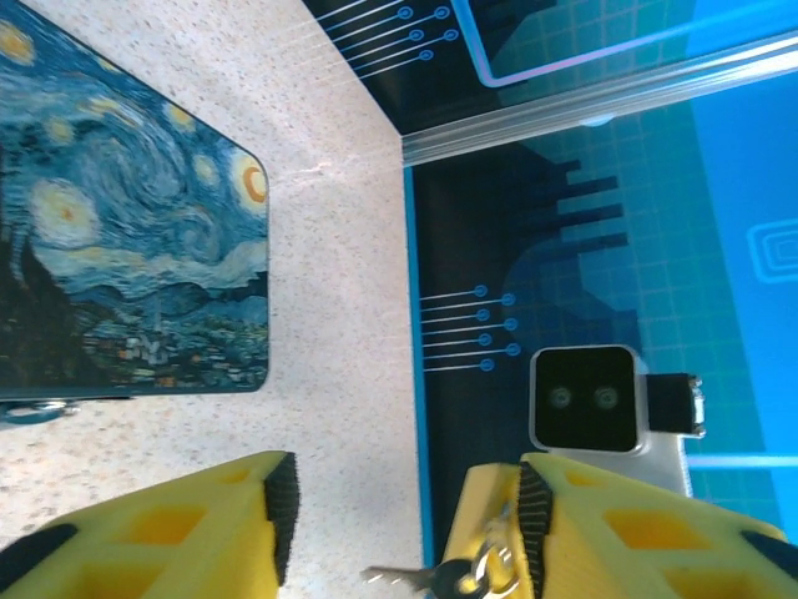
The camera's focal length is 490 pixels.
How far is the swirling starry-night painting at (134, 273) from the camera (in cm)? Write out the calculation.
Actual span: about 12.6 cm
Endpoints: (134, 77), (134, 393)
Span in pixels = 393 - 77 = 316 px
Distance from the camera = focal length * actual span / span in pixels = 490 * 12.6 / 316 = 19.5 cm
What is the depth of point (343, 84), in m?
0.58
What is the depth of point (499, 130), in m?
0.75
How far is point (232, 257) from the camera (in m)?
0.24
